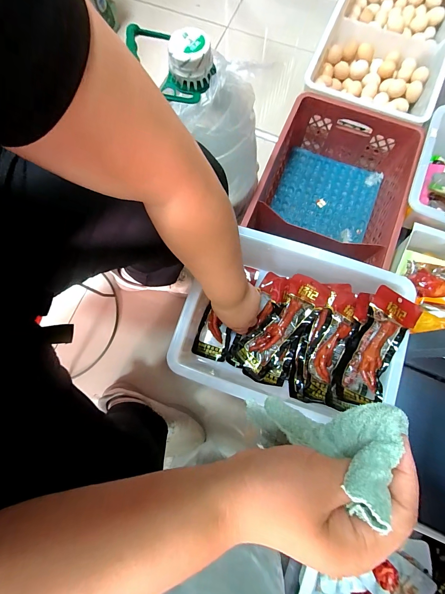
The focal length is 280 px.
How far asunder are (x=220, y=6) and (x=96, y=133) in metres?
1.391

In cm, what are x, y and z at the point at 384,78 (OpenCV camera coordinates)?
(49.2, -66.1, 83.8)

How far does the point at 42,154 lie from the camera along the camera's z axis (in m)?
0.181

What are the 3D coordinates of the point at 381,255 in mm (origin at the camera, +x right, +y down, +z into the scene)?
(354, -91, 614)

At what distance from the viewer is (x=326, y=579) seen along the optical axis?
508mm

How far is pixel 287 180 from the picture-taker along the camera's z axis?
84.7 cm

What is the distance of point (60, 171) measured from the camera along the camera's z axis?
20.1cm

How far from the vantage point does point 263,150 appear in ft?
3.007

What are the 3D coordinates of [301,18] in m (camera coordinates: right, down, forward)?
(0.299, -1.054, 1.046)

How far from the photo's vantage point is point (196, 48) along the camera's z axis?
37.7 centimetres

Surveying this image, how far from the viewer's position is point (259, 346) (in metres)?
0.519

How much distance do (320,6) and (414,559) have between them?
167.4 centimetres

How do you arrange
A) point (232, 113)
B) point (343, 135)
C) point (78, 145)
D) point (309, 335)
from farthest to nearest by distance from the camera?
1. point (343, 135)
2. point (309, 335)
3. point (232, 113)
4. point (78, 145)

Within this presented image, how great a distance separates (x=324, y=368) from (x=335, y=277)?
170 mm

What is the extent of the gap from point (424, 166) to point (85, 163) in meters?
0.695

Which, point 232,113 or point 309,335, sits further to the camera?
point 309,335

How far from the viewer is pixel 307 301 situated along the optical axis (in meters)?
0.501

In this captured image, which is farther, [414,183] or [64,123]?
[414,183]

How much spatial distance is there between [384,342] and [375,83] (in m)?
0.842

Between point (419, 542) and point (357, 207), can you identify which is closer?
point (419, 542)

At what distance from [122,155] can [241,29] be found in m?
1.234

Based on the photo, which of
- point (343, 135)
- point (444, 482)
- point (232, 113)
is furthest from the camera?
point (343, 135)

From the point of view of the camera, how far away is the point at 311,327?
0.511 m
